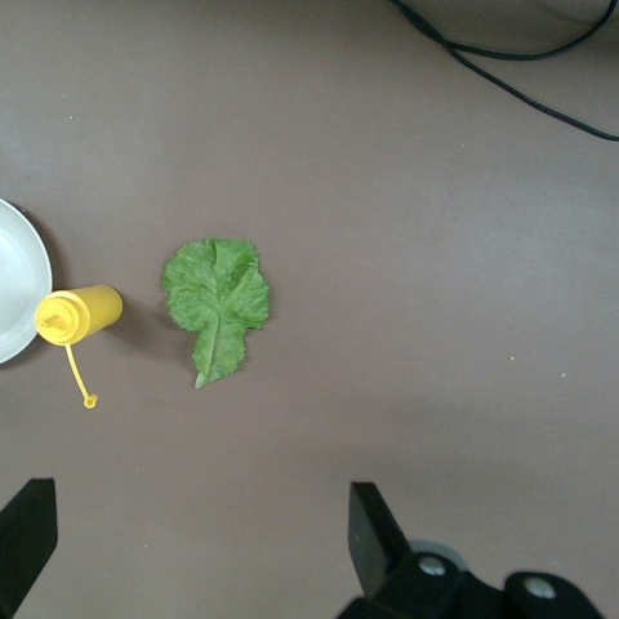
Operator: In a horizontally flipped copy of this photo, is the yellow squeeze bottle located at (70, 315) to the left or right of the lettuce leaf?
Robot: Right.
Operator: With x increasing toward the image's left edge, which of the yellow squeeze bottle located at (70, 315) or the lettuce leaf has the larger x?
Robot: The yellow squeeze bottle.
